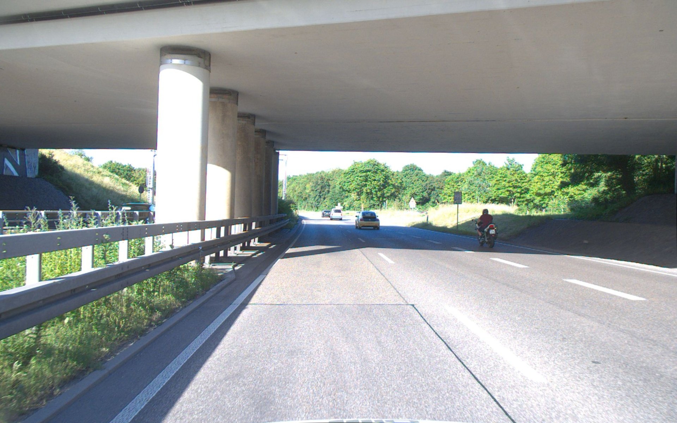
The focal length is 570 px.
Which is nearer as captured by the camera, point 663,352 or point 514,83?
point 663,352

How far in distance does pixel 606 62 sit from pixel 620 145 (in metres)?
17.2

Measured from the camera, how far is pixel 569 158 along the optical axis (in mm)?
40790

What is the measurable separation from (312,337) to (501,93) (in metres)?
13.4

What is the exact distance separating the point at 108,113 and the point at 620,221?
2918 cm

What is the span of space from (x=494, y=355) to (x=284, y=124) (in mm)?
22660

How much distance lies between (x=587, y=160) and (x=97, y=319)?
3722cm

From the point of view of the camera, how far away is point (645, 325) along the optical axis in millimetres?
7826

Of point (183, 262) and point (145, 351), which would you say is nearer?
point (145, 351)

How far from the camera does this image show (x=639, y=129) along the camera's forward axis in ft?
79.5

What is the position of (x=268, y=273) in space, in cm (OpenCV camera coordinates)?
(-192, 158, 1439)

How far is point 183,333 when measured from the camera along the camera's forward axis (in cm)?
724

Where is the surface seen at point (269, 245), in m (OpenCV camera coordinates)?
(-3.33, 1.60, 25.61)

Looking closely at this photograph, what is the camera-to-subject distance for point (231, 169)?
20038mm

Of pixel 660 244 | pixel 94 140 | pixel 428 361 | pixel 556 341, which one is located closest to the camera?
pixel 428 361

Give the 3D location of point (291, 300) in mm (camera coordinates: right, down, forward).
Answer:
(-927, 1550, 10066)

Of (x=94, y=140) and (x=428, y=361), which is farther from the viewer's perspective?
(x=94, y=140)

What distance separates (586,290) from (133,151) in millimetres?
42821

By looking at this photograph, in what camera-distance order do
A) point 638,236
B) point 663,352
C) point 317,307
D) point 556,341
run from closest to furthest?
point 663,352
point 556,341
point 317,307
point 638,236

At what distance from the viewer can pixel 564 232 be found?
33.2 m

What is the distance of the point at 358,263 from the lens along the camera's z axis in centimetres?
1723

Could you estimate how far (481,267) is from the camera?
16.1 meters

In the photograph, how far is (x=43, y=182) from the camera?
54088mm
